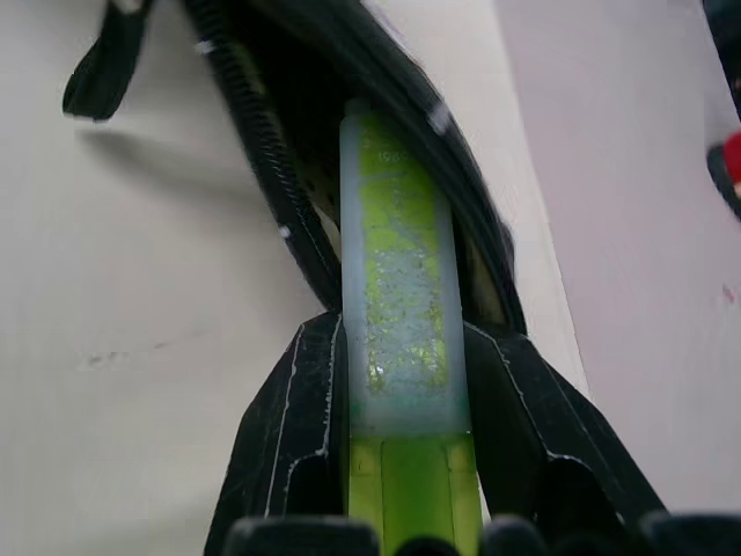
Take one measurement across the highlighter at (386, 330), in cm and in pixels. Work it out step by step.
Actual span ≈ 2.3 cm
Opposite edges: (345, 332), (463, 329)
Span in the image = √((463 − 345)² + (332 − 329)²) = 118 px
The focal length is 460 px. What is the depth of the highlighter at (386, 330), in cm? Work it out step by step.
Distance = focal length × actual span / span in the image = 460 × 2.3 / 118 = 9.0 cm
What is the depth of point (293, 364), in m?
0.074
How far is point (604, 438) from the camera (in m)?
0.062
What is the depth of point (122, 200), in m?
0.142
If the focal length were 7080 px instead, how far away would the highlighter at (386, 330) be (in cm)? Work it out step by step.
Distance = focal length × actual span / span in the image = 7080 × 2.3 / 118 = 138.0 cm
